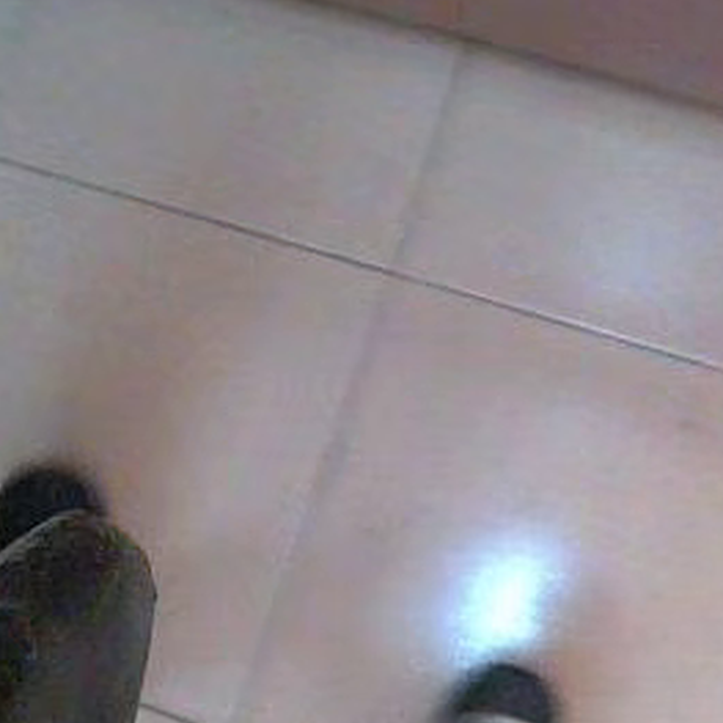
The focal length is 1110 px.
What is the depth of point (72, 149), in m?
0.699
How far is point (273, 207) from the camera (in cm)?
66.3
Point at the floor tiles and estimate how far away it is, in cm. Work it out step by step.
Location: (625, 229)
Opposite edges: (641, 342), (703, 122)
Apparent size = √((703 - 641)² + (342 - 122)²) = 229 px
Physical size ≈ 13.0 cm
Distance = focal length · physical size / apparent size = 1110 · 13.0 / 229 = 63.0 cm
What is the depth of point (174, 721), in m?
0.671
